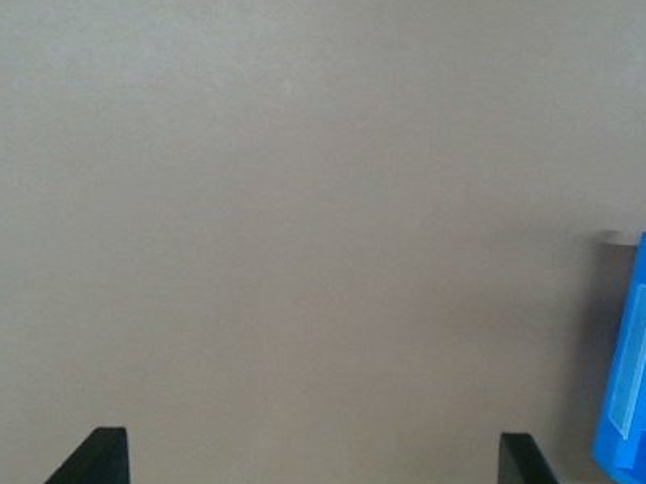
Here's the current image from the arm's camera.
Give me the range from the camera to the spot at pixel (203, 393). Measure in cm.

71.3 cm

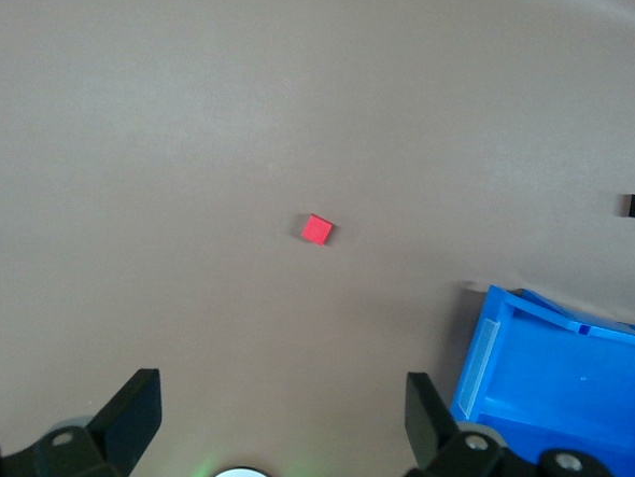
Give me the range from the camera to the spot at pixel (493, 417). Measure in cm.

69.6 cm

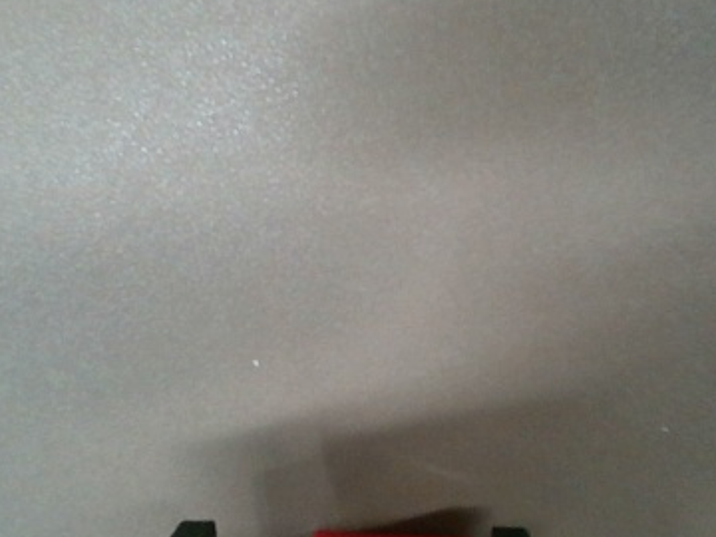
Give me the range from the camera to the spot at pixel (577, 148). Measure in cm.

14.2 cm

